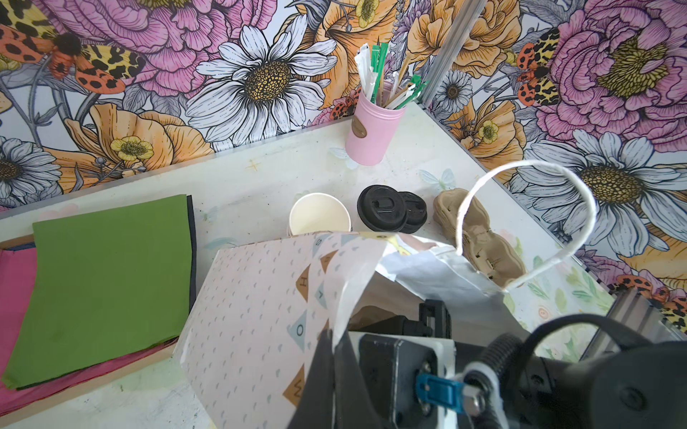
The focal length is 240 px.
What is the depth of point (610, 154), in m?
0.54
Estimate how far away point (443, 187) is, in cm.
62.9
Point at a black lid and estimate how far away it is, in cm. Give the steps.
Position in the image: (383, 213)
Edges: (357, 208), (405, 208)
Size in the image = 405 − 357 = 48 px
Real size ≈ 8.1 cm
Depth = focal length × real size / size in the image = 240 × 8.1 / 48 = 40.5 cm
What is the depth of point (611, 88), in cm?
50.2
